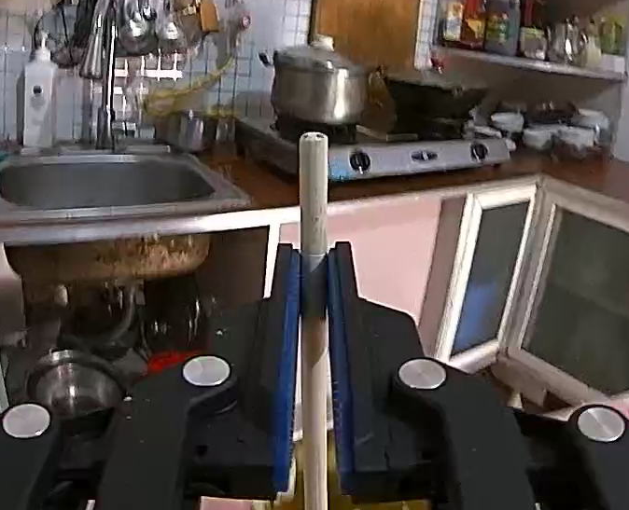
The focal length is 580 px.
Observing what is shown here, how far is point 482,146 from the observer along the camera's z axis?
60.54 inches

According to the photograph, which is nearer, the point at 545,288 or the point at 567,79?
the point at 545,288

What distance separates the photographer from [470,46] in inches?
74.84

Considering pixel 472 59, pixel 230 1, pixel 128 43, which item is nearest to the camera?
pixel 128 43

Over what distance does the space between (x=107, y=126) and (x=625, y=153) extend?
70.40 inches

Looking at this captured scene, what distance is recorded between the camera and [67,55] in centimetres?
126.7

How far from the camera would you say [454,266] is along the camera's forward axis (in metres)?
1.556

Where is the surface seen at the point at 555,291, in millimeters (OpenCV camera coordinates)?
(742, 140, 1691)

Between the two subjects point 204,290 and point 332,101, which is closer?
point 332,101

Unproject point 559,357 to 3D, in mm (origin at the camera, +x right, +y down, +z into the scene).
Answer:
(768, 358, 1713)

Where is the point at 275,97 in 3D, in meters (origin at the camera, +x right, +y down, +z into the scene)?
(-0.095, -0.384, 1.372)

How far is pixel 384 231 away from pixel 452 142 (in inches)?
12.18

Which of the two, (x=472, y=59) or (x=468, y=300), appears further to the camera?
(x=472, y=59)

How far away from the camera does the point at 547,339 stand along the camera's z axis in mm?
1747

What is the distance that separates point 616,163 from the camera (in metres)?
1.884

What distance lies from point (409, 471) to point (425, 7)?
2.054 meters

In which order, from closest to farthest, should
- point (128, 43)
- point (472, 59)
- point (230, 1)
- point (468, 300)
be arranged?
point (128, 43) < point (230, 1) < point (468, 300) < point (472, 59)

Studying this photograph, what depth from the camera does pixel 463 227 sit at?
59.43 inches

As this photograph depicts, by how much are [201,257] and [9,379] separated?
0.566 metres

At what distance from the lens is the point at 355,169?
51.01 inches

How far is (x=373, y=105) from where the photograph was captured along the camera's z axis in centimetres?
166.1

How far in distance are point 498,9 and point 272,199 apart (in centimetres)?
124.9

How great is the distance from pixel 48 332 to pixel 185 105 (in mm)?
711
